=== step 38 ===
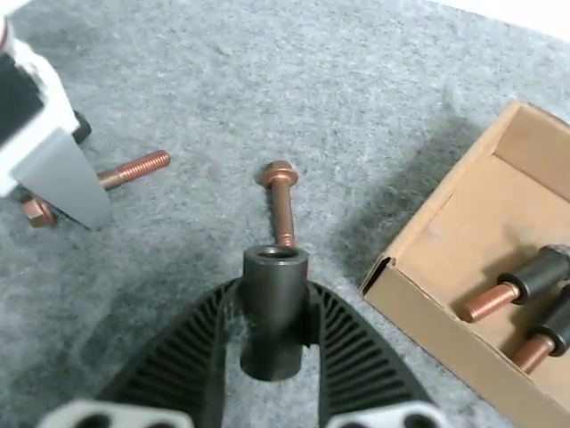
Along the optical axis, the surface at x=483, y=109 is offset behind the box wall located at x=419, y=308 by 13.0 centimetres.
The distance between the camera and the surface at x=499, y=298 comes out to 19.3 centimetres.
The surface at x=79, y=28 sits 27.7 centimetres from the camera.
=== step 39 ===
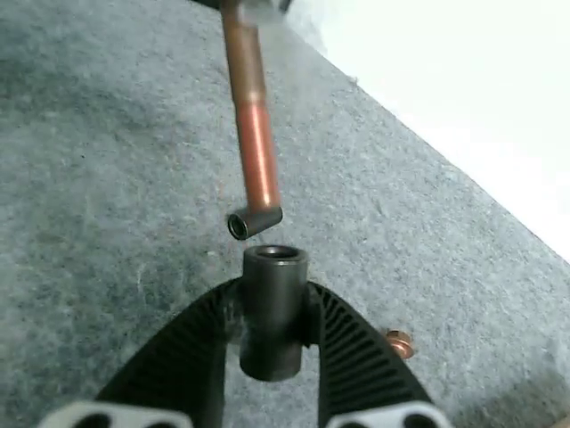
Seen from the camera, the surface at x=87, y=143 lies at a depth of 24.5 centimetres.
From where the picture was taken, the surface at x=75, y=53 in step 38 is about 26.3 centimetres away.
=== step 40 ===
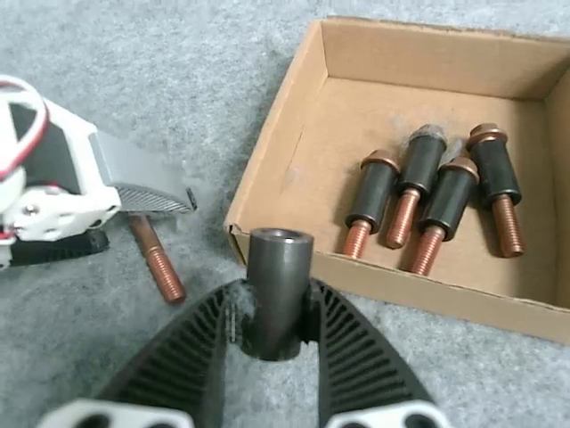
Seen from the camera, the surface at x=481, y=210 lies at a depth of 20.2 centimetres.
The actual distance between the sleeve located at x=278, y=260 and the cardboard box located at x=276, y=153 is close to 9.6 centimetres.
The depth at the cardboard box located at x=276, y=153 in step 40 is 19.9 centimetres.
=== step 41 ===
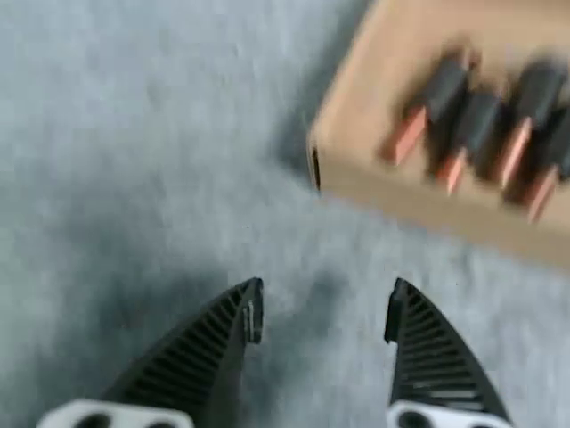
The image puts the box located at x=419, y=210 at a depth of 15.3 centimetres.
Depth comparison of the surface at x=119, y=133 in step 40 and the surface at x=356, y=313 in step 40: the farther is the surface at x=119, y=133 in step 40.
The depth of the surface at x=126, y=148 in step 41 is 19.5 centimetres.
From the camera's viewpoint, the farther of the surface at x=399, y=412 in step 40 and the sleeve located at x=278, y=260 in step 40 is the sleeve located at x=278, y=260 in step 40.
